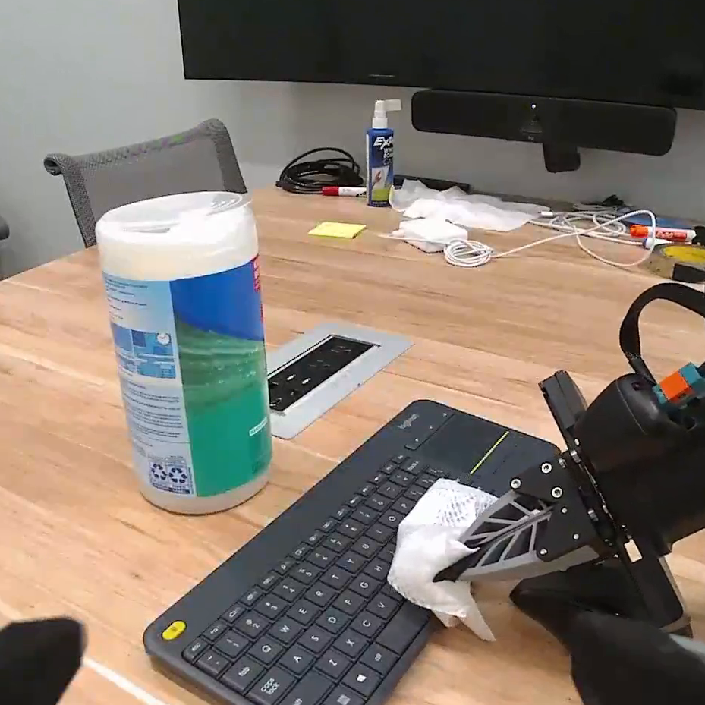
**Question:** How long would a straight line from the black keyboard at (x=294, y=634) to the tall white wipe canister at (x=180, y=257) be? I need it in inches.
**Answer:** 9 in

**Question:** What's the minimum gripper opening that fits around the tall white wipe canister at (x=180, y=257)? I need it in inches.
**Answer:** 4 in

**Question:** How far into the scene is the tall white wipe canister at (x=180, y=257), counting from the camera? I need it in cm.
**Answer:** 45 cm

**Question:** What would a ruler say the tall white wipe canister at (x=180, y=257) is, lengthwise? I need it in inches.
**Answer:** 9 in

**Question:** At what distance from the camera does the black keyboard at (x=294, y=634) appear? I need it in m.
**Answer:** 0.42 m

